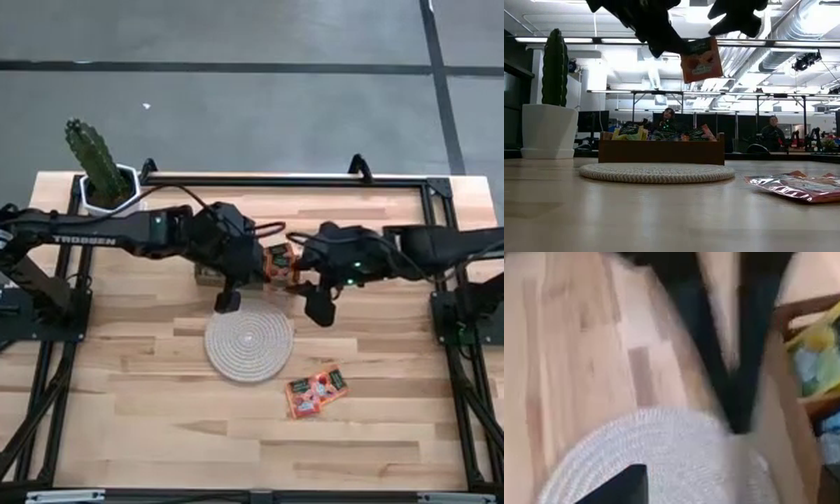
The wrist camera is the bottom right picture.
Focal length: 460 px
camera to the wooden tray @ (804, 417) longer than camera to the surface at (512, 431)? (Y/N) N.
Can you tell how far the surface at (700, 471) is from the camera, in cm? Its depth is about 36 centimetres.
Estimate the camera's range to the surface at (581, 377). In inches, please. Looks like 17 inches.
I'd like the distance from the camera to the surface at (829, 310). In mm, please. Maybe 366 millimetres.
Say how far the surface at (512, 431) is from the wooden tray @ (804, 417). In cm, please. Straight line: 26 centimetres.
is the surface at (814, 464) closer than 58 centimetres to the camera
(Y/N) Y.
